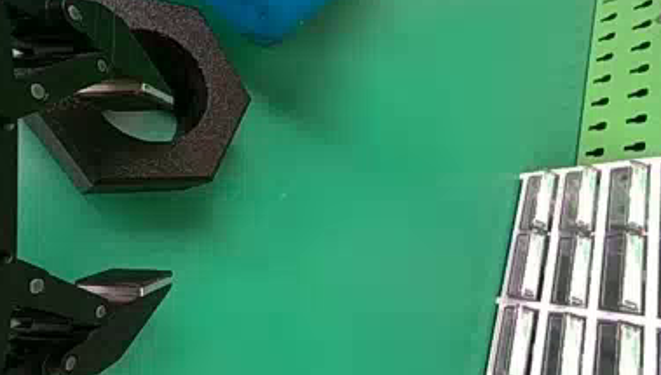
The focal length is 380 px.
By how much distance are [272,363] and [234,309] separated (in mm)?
47

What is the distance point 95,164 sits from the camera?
154 millimetres

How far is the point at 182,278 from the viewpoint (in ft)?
0.69

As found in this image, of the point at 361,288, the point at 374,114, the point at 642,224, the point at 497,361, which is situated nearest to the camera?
the point at 361,288

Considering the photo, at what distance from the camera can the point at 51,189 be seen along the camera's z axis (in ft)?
0.58

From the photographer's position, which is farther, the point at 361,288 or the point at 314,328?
the point at 361,288

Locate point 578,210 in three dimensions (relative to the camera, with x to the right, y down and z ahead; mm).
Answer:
(257, 23, 385)

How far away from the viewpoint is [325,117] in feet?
0.94

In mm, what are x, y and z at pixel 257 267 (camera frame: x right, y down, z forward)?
(-47, 51, 242)

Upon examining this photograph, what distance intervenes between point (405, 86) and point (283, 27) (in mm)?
156

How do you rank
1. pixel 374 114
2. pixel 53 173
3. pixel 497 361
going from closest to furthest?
pixel 53 173 → pixel 374 114 → pixel 497 361

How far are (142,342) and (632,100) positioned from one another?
0.71 m

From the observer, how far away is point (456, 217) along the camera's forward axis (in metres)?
0.38

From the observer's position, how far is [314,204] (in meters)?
0.27

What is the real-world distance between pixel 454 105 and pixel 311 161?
198mm

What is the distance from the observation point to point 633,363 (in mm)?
298

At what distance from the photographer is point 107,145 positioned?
6.20 inches

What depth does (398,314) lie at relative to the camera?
32.0 cm

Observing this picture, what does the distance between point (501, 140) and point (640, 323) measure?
0.23 m

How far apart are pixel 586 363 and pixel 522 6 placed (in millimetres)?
449

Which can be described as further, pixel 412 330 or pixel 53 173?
pixel 412 330

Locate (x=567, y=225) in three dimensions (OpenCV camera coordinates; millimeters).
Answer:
(250, 40, 391)

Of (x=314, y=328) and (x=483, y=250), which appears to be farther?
(x=483, y=250)
